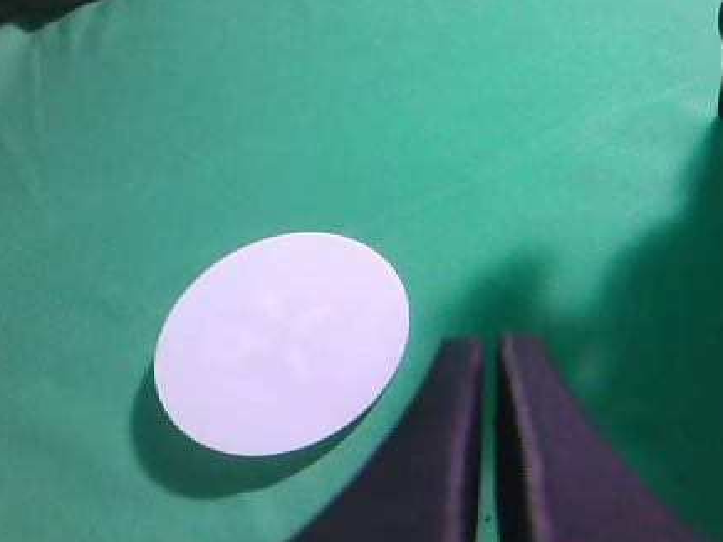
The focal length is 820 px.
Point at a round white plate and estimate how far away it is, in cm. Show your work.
Pixel: (280, 341)
Endpoints: (161, 404), (401, 284)
Span in the image = √((401 - 161)² + (404 - 284)²) = 268 px
True span ≈ 11.8 cm
Distance = focal length × true span / span in the image = 820 × 11.8 / 268 = 36.1 cm
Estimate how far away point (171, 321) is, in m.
0.396
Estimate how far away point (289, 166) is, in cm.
47.4
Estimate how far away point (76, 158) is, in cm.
53.1
